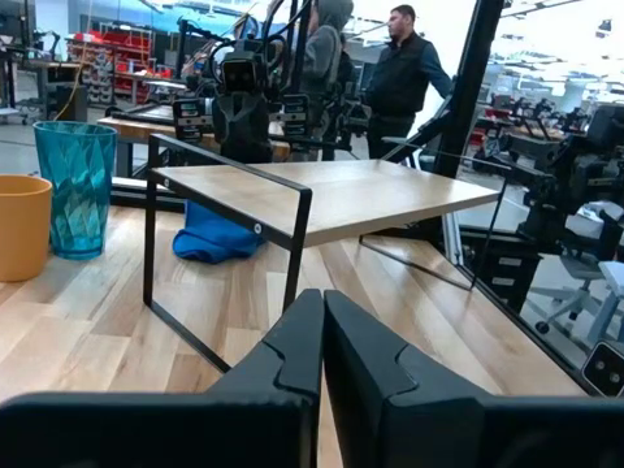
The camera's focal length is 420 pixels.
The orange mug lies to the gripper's left.
